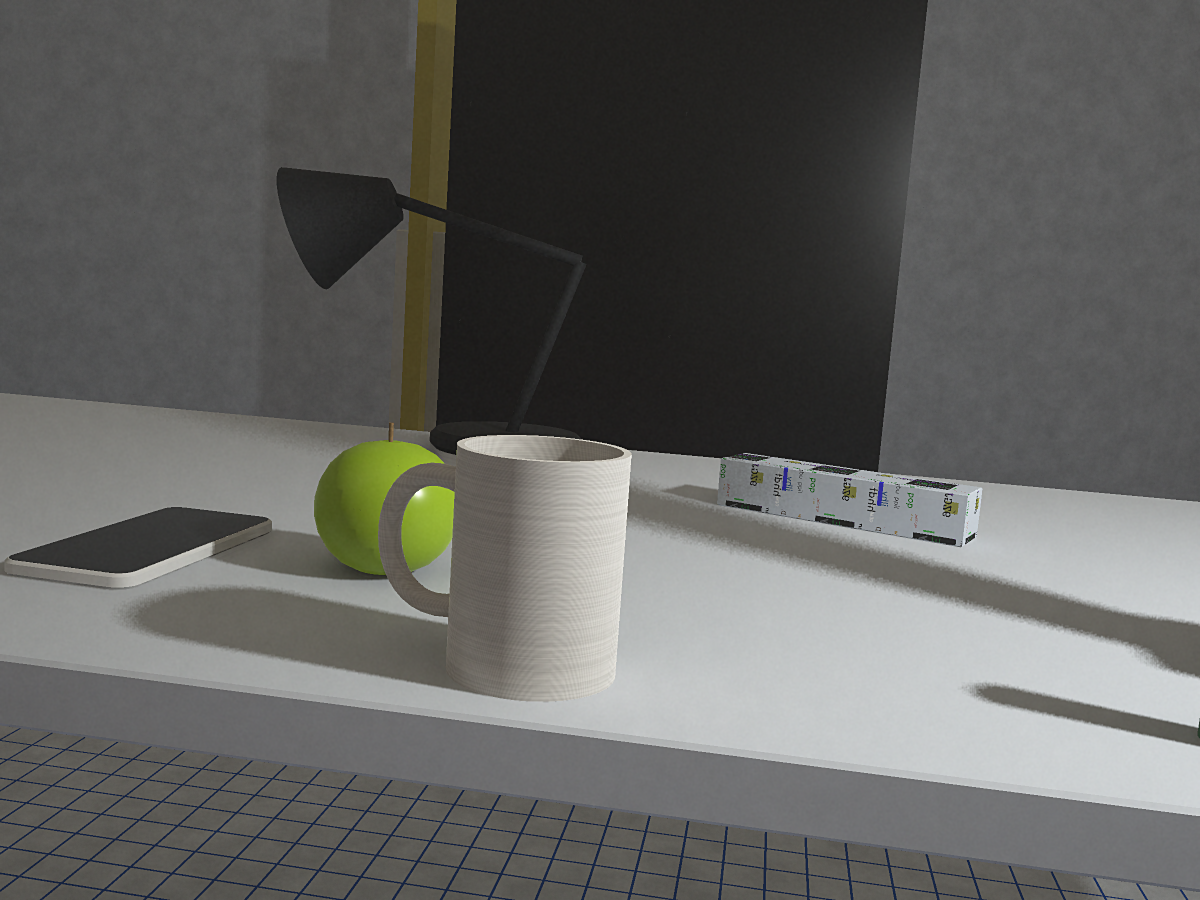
[request] Compare the spot at pixel column 490, row 478 with the phone at column 138, row 548: which one is closer to the camera?
[A] the spot at pixel column 490, row 478 [B] the phone at column 138, row 548
[reply] [A] the spot at pixel column 490, row 478
[request] How far away does the box at column 851, row 498 sit from the point where this was shot?
[A] 404 mm [B] 812 mm [C] 201 mm
[reply] [B] 812 mm
[request] How far away from the viewer does the mug at column 524, row 563 sit?
[A] 297 mm [B] 427 mm
[reply] [B] 427 mm
[request] From this vantage point, how far off is the spot at pixel column 564, row 497?
[A] 249 mm [B] 146 mm [C] 425 mm
[reply] [C] 425 mm
[request] What's the z-distance of the spot at pixel column 363, row 537 from the camera?
[A] 332 mm [B] 569 mm
[reply] [B] 569 mm
[request] For the log: distance between the phone at column 138, row 548 and the box at column 851, row 498?
[A] 1287 mm [B] 480 mm [C] 786 mm [D] 293 mm
[reply] [B] 480 mm
[request] Report the depth value at the spot at pixel column 166, row 332.
[A] 833 mm [B] 1737 mm [C] 3622 mm
[reply] [C] 3622 mm
